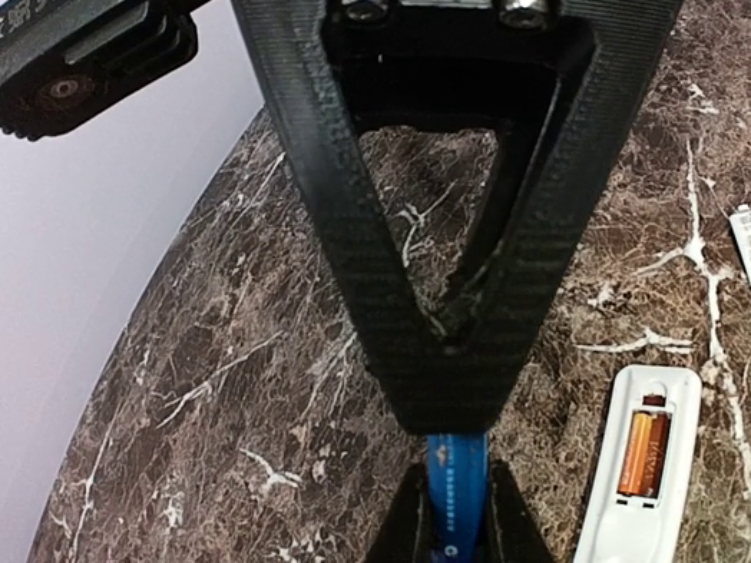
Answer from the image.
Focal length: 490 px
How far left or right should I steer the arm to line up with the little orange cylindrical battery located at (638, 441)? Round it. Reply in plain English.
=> It comes to 0.09 m to the right.
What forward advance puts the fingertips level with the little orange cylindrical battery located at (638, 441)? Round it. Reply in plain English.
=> The little orange cylindrical battery located at (638, 441): 0.09 m.
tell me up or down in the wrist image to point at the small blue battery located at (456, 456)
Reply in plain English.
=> Should be up.
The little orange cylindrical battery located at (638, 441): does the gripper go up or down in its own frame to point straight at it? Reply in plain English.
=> To aim directly at the little orange cylindrical battery located at (638, 441), the end effector must shift, in its own frame, down.
